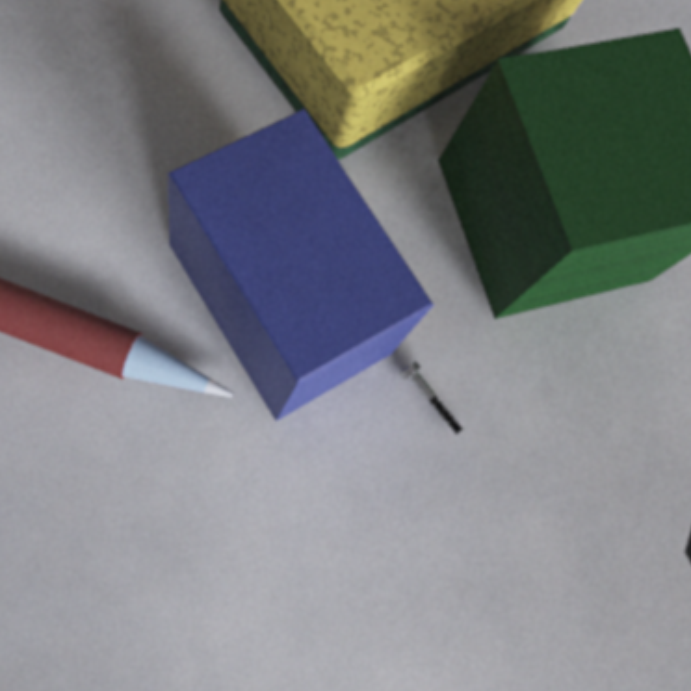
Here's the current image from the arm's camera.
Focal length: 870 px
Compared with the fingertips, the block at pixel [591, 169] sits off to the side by 7 cm right.
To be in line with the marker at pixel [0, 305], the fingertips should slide 7 cm left.
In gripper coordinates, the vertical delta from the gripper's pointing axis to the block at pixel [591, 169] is 1 cm up.
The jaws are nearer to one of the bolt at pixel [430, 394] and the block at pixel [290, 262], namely the block.
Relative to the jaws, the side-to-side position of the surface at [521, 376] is 6 cm right.
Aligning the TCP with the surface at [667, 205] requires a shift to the right.
